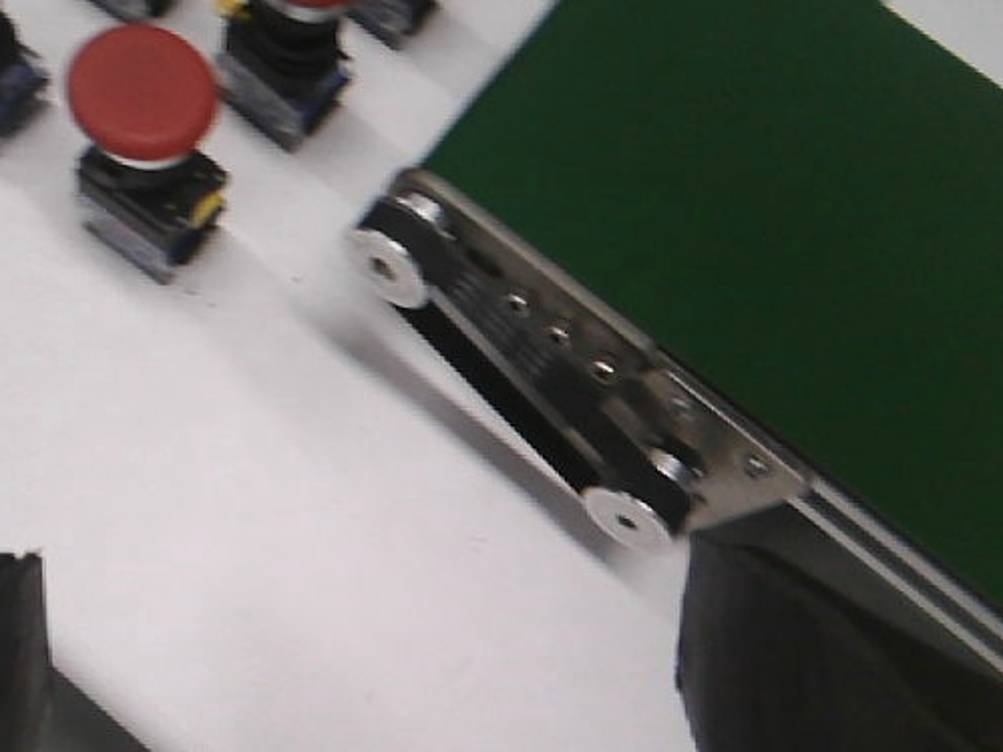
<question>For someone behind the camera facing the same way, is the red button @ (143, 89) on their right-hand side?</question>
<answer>No.</answer>
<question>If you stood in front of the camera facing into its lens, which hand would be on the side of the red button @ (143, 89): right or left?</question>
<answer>Right.</answer>
